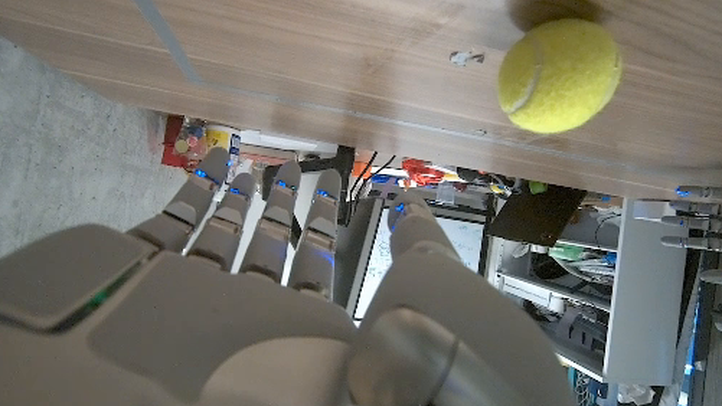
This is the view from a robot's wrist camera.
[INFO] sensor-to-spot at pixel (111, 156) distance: 643mm
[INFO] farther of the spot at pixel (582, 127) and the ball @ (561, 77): The spot at pixel (582, 127)
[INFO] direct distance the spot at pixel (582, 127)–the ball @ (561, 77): 270mm
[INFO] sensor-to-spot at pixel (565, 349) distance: 2172mm
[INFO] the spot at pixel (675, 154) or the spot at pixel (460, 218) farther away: The spot at pixel (460, 218)
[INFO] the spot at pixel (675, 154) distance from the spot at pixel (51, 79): 905mm
